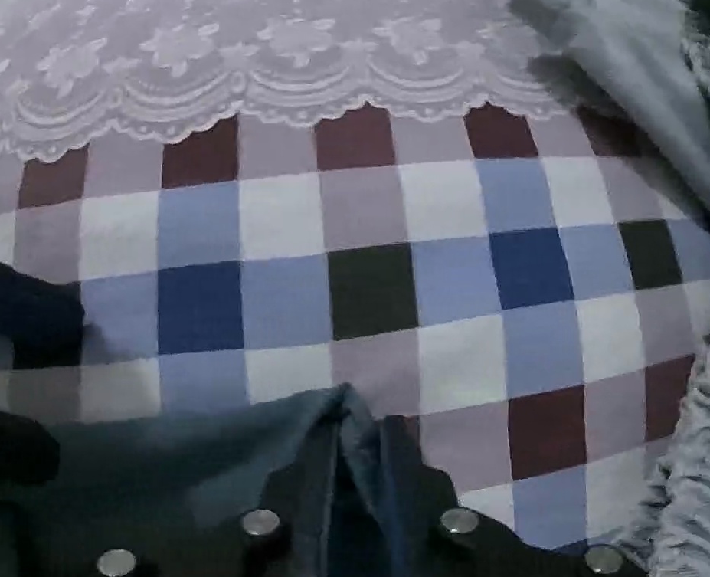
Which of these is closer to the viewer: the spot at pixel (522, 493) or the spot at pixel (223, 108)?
the spot at pixel (522, 493)
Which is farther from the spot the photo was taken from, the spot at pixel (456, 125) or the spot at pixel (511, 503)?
the spot at pixel (456, 125)
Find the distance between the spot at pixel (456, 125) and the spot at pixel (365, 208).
51 mm
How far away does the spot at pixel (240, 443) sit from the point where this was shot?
142 mm
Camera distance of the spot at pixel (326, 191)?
164 mm
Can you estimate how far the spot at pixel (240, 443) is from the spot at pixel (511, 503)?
94 mm
